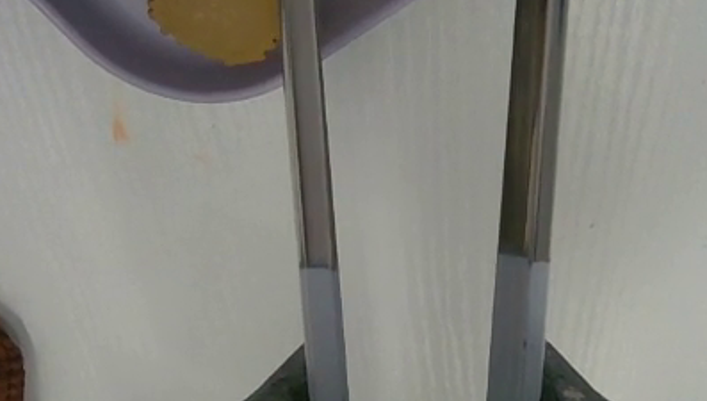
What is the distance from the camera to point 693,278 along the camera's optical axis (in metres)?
0.242

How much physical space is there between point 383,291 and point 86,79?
105mm

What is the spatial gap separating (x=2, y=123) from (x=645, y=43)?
167mm

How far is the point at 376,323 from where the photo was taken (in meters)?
0.251

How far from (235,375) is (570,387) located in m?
0.178

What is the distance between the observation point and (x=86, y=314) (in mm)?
248

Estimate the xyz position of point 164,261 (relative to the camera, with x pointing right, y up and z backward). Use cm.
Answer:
(-5.5, -1.8, -23.6)

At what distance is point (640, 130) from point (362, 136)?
3.07 inches

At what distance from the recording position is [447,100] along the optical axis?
0.205 meters

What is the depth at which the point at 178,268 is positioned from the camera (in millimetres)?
237

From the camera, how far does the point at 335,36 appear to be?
0.180 metres

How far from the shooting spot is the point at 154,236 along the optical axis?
0.757 ft

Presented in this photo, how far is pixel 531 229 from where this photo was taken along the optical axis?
10.2 centimetres

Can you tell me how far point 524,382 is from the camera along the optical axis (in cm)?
10.4

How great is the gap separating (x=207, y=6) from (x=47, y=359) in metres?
0.147

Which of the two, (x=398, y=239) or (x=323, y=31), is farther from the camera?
(x=398, y=239)

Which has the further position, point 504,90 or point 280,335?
point 280,335

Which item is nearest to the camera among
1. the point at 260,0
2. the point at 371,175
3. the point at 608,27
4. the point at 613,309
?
the point at 260,0

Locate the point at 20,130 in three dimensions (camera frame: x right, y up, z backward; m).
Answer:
(-0.085, 0.018, -0.211)

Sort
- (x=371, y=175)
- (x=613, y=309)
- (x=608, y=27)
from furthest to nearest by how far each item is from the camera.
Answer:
(x=613, y=309), (x=371, y=175), (x=608, y=27)

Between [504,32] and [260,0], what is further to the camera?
[504,32]

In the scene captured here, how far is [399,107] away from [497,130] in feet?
0.092

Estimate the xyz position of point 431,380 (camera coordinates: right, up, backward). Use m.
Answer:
(0.028, -0.064, -0.268)
